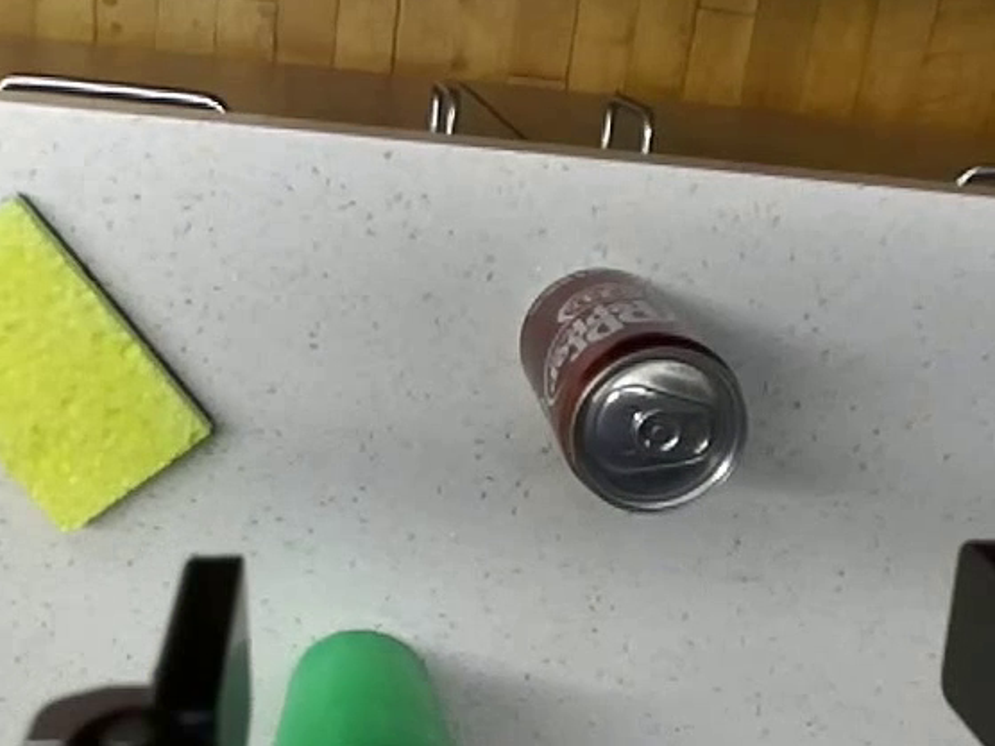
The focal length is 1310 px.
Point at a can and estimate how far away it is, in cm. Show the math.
Location: (632, 383)
Endpoints: (551, 426), (709, 347)
Size in pixels = sqrt((709 - 551)^2 + (426 - 347)^2) = 177 px
True size: about 5.2 cm
Depth = focal length * true size / size in pixels = 1310 * 5.2 / 177 = 38.5 cm
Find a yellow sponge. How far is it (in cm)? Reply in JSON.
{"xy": [4, 321], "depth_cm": 47.3}
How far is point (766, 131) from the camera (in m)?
1.170
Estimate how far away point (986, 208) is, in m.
0.490
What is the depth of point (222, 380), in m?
0.501
